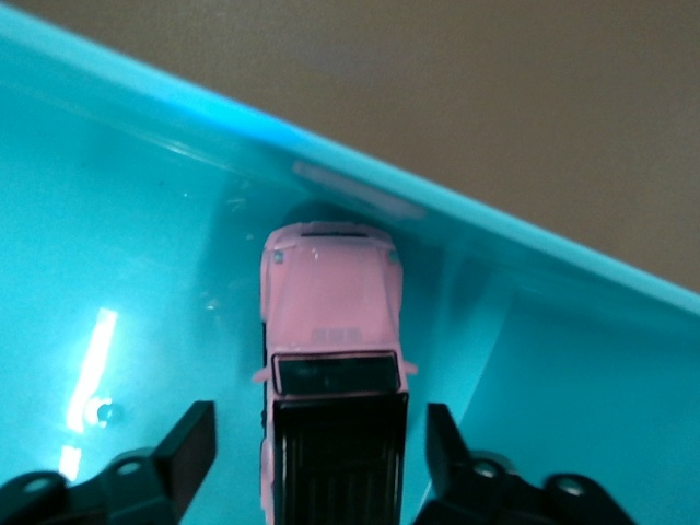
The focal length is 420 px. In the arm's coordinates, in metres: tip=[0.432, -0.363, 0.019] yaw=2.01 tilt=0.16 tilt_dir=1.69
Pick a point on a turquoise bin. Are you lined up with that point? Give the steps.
Turquoise bin: at (149, 185)
Where the gripper would land: (324, 418)
Offset right in the picture ≈ -0.061 m
Offset up in the picture ≈ 0.089 m
Picture right, in the arm's axes = (cos(yaw), sin(yaw)) = (cos(2.01), sin(2.01)) = (-0.425, 0.905)
Picture up, in the arm's axes = (-sin(yaw), cos(yaw)) = (-0.905, -0.425)
Move = offset right × picture right + offset up × picture up = -0.061 × (-0.425, 0.905) + 0.089 × (-0.905, -0.425) = (-0.055, -0.093) m
Target = tip + move = (0.432, -0.363) + (-0.055, -0.093) = (0.377, -0.456) m
Distance to move = √((-0.055)² + (-0.093)²) = 0.108 m
Lined up (within 0.02 m)? 0.108 ≥ 0.02, so no
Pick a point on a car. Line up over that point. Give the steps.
Car: at (334, 371)
Where the gripper would land: (324, 418)
Offset right in the picture ≈ 0.002 m
Offset up in the picture ≈ 0.030 m
Picture right, in the arm's axes = (cos(yaw), sin(yaw)) = (cos(2.01), sin(2.01)) = (-0.425, 0.905)
Picture up, in the arm's axes = (-sin(yaw), cos(yaw)) = (-0.905, -0.425)
Move = offset right × picture right + offset up × picture up = 0.002 × (-0.425, 0.905) + 0.030 × (-0.905, -0.425) = (-0.028, -0.011) m
Target = tip + move = (0.432, -0.363) + (-0.028, -0.011) = (0.404, -0.374) m
Distance to move = √((-0.028)² + (-0.011)²) = 0.030 m
Already lined up (within 0.02 m)? 0.030 ≥ 0.02, so no
